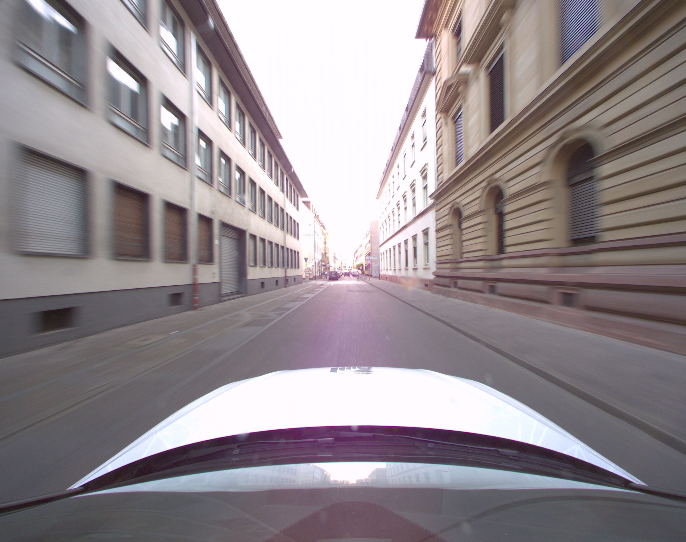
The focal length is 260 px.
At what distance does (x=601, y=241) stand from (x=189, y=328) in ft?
33.8

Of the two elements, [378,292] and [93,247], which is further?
[378,292]

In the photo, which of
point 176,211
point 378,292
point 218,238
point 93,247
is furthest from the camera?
point 378,292

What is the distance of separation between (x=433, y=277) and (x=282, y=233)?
14.1m

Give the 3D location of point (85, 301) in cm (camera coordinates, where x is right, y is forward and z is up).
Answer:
(-603, 590, -71)

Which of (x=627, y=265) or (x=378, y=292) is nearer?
(x=627, y=265)

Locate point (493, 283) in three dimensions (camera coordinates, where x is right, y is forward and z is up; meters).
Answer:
(5.36, 9.42, -0.51)

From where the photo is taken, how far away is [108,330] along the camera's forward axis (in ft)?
21.1

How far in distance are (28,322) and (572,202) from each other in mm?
12326

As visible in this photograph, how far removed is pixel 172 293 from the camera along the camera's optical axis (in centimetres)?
878

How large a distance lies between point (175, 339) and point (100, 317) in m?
1.95

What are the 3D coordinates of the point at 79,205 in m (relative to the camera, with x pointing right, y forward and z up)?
(-6.19, 5.93, 1.46)

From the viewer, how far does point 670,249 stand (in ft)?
14.0

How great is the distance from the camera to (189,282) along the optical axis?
9714mm

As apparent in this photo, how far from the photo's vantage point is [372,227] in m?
62.2

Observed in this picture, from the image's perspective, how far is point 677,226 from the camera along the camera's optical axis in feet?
13.8

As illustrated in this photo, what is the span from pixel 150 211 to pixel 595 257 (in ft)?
38.3

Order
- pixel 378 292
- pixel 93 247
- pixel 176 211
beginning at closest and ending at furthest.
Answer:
pixel 93 247
pixel 176 211
pixel 378 292

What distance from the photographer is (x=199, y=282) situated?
10.4 meters

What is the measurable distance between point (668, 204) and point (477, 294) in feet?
21.2

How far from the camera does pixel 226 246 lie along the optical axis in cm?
1350

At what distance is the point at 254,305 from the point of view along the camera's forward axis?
1244cm

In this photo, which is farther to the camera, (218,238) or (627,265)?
(218,238)
